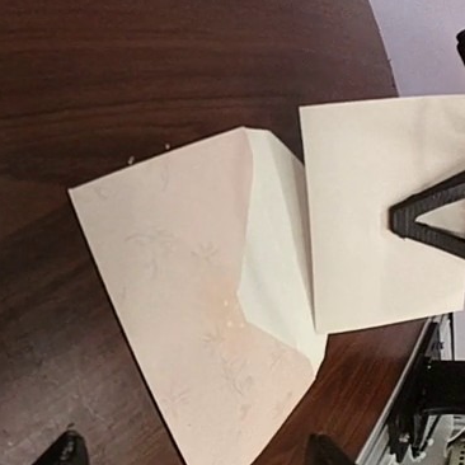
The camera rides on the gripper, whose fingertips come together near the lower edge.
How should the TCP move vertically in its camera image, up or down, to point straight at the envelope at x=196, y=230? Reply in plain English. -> Should be up.
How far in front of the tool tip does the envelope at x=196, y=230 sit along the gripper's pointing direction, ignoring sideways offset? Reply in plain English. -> About 110 mm, forward only.
